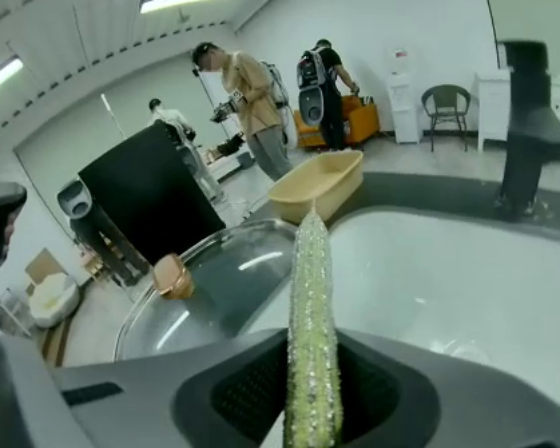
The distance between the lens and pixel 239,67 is 1.29 meters.
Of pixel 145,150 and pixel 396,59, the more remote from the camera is pixel 396,59.
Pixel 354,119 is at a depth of 2.38 meters.
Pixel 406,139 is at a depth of 2.24 meters.
